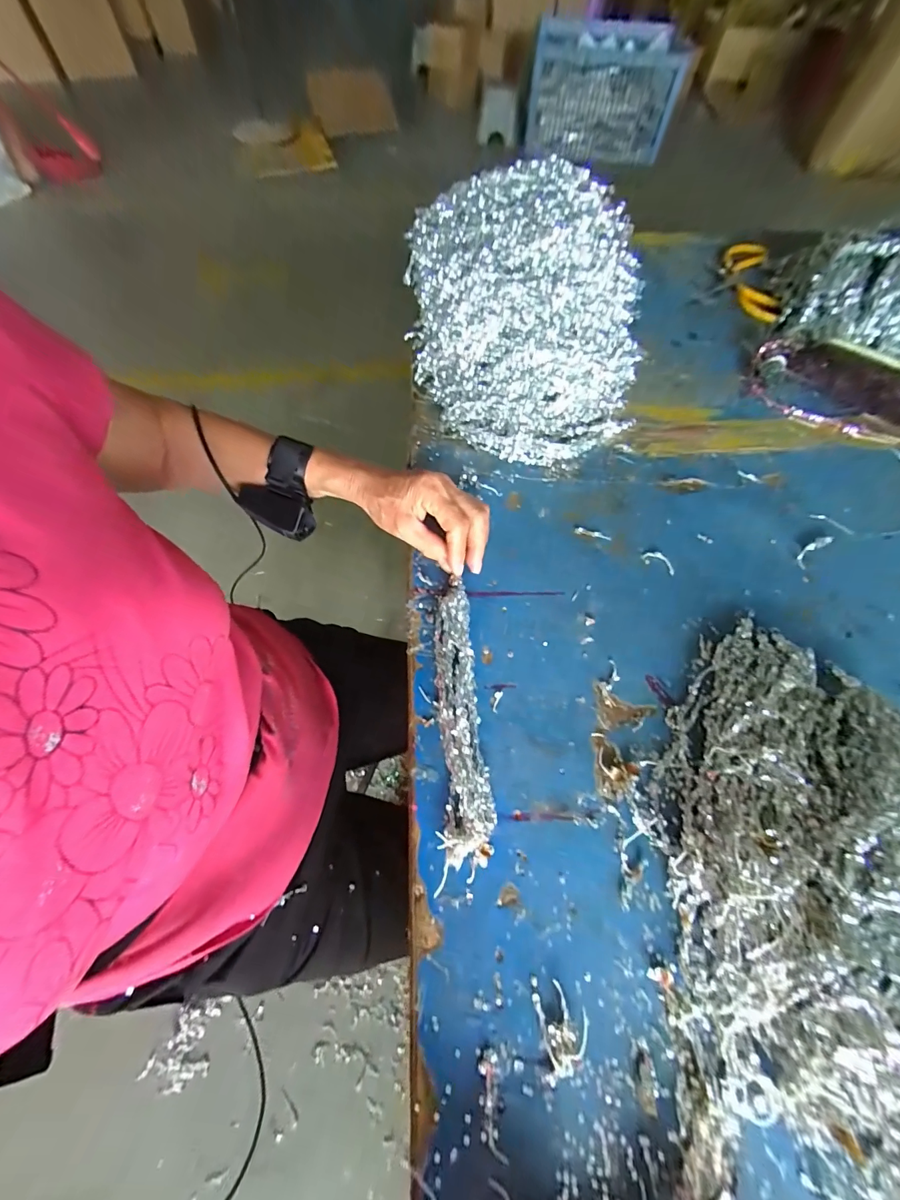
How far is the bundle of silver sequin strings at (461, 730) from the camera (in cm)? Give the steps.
Edge pixels: (455, 579), (472, 877)
True size ~ 22.7 cm
Size in the image = sqrt((472 - 455)**2 + (877 - 579)**2) = 298 px
Focal length ~ 410 px
Distance from the camera = focal length * true size / size in the image = 410 * 22.7 / 298 = 31.2 cm
